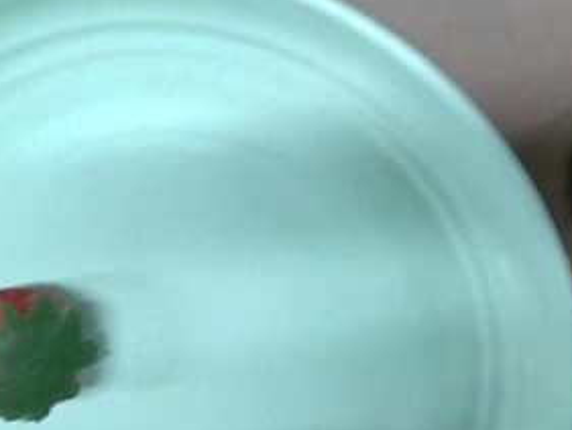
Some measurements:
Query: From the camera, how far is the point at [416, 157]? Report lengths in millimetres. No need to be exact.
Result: 177
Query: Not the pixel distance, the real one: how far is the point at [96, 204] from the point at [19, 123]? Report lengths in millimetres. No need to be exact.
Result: 25
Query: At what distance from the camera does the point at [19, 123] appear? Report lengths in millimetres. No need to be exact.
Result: 193
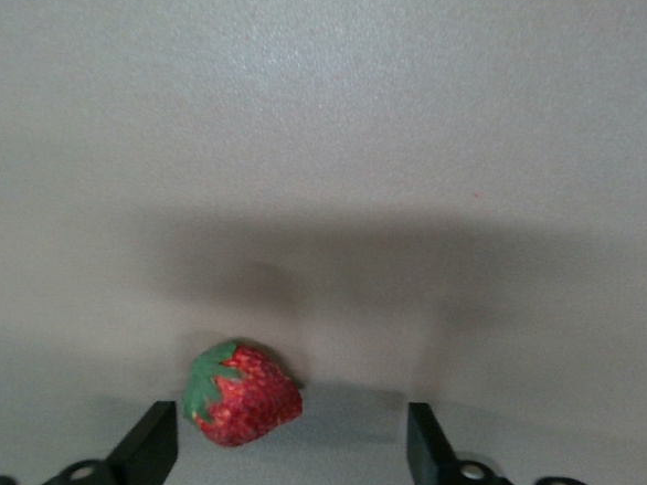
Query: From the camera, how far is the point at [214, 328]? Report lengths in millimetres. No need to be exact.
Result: 147
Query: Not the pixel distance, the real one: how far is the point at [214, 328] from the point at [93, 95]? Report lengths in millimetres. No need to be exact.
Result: 84
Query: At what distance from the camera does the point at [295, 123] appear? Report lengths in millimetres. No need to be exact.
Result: 131
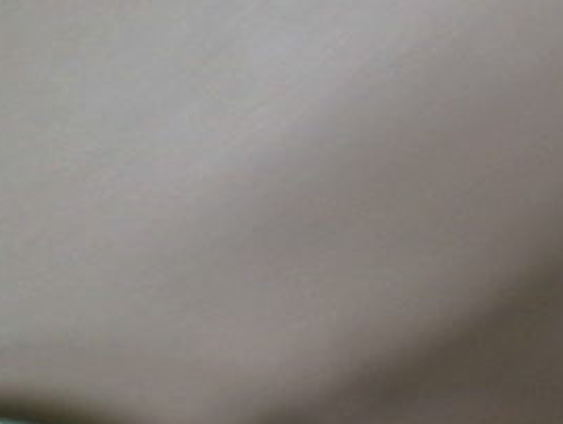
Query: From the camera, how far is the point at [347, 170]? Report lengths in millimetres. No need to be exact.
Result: 235
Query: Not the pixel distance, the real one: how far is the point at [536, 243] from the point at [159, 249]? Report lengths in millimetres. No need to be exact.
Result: 111
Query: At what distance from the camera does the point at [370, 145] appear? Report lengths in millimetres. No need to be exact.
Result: 233
